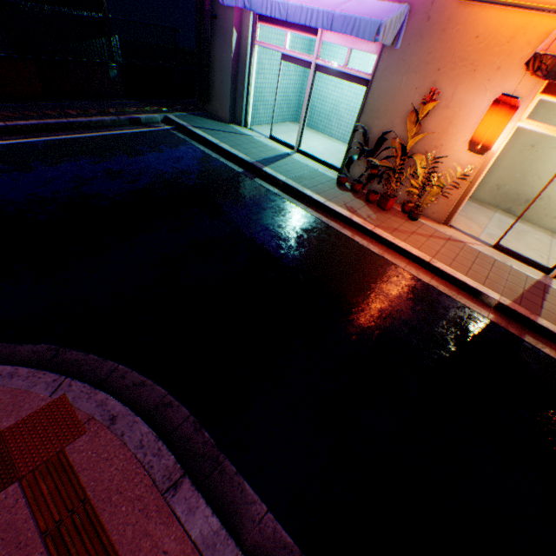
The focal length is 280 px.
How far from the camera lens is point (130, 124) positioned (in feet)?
29.5

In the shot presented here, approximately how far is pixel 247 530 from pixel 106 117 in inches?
420

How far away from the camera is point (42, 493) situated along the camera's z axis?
2240mm

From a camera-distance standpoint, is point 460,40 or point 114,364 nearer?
point 114,364

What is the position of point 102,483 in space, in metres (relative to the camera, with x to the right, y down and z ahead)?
(-1.49, 1.74, 2.35)

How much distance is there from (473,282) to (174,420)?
5.78 metres

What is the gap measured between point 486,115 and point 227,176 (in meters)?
5.75

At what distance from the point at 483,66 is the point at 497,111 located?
124 centimetres

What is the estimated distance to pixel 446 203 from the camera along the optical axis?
6859mm

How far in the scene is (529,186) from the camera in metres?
7.99

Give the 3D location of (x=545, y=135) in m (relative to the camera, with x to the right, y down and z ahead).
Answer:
(7.09, -3.77, 7.38)

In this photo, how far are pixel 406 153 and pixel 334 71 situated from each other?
326 centimetres

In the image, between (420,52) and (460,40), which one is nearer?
(460,40)

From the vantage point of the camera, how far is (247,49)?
8734 millimetres

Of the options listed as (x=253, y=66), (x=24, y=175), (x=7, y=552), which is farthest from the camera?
(x=253, y=66)

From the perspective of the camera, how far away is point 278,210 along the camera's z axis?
6.67 metres

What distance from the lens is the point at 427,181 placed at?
6469 mm

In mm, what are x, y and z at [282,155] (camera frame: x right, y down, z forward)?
(153, -3928, 8883)

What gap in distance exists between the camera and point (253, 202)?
22.1 feet

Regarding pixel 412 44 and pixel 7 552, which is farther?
pixel 412 44

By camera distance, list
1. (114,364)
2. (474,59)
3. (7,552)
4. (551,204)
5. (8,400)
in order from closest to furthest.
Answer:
(7,552) < (8,400) < (114,364) < (474,59) < (551,204)

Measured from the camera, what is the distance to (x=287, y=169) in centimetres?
806

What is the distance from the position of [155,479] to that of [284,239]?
14.5ft
